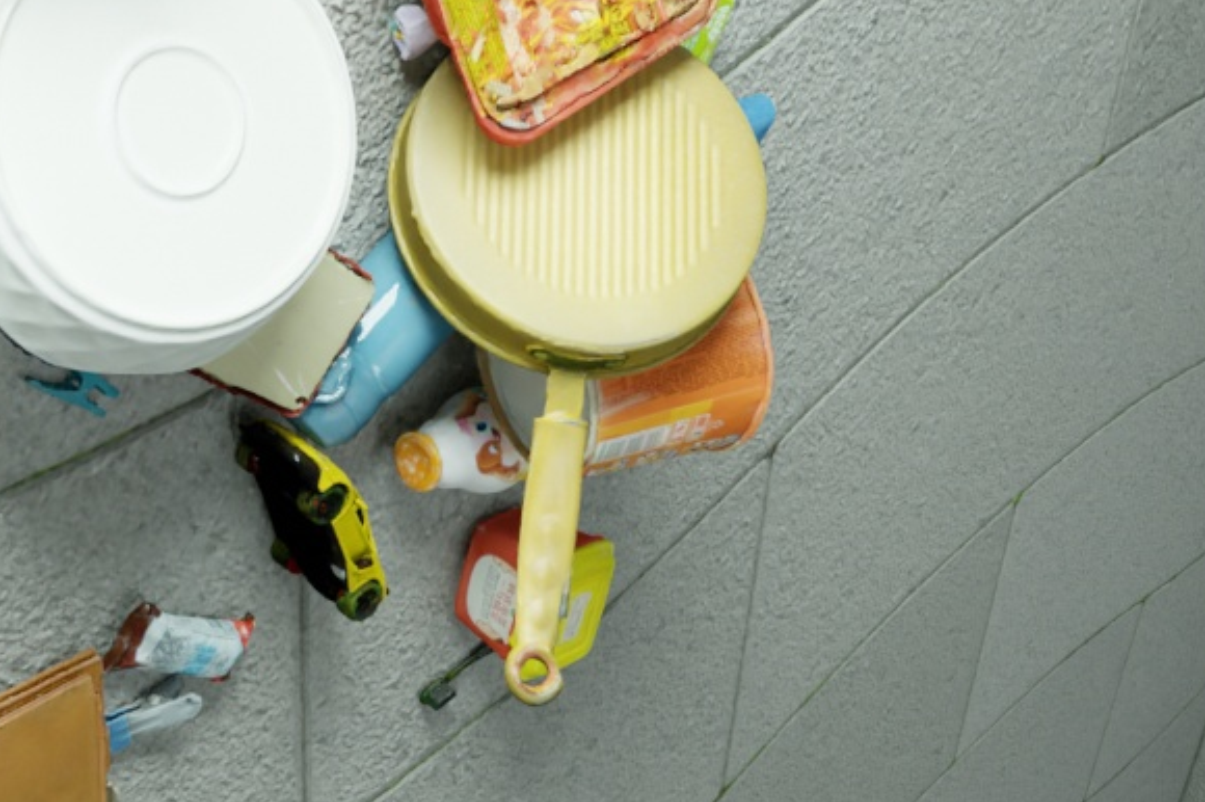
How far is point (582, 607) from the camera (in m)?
1.18
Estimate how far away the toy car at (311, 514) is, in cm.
103.0
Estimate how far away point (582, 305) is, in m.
0.93
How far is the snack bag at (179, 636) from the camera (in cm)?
102.7
